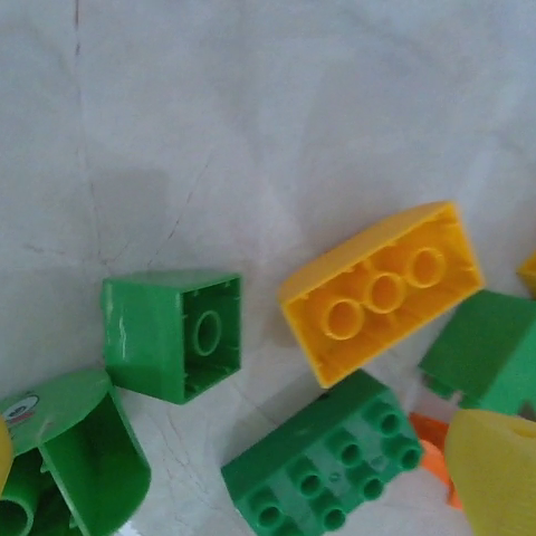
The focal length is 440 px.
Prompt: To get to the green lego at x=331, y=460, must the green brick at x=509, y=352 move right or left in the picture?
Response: left

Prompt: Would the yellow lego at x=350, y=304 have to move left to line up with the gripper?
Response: yep

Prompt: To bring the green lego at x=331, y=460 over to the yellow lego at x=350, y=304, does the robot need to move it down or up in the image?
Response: up

